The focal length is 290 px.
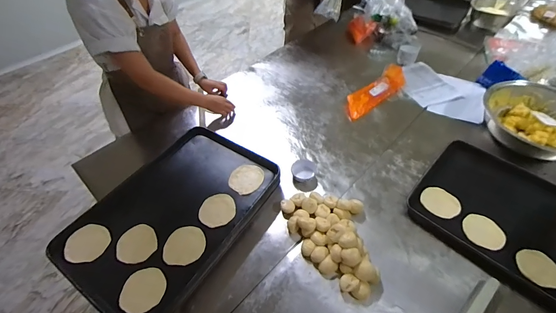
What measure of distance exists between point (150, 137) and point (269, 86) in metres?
0.548

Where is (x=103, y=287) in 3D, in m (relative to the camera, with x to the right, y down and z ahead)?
(-0.424, 0.318, 0.715)

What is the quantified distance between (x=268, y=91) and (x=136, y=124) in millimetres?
556

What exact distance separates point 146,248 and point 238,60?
2140mm

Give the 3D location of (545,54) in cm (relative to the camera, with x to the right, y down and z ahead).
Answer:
(113.1, -43.2, 124.2)

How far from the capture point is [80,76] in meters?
2.308

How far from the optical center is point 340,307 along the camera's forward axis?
74.0 centimetres

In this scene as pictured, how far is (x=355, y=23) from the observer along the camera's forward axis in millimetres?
1572

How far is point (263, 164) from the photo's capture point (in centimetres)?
93.3

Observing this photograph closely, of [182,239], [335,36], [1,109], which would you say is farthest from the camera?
[1,109]

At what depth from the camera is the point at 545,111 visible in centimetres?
112.5

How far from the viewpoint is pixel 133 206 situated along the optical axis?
86.0 cm

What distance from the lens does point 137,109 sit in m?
1.139

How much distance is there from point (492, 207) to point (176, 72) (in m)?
1.216

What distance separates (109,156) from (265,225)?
2.096 ft

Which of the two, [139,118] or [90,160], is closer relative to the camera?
[90,160]

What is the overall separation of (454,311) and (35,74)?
2861mm

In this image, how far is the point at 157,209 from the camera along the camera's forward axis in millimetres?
864

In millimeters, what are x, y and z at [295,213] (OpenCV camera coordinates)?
(53, 170, 879)

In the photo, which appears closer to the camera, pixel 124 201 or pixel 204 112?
pixel 124 201

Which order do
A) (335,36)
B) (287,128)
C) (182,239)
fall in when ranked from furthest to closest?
1. (335,36)
2. (287,128)
3. (182,239)

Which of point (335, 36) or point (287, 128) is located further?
point (335, 36)

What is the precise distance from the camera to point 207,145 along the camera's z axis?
3.460 ft
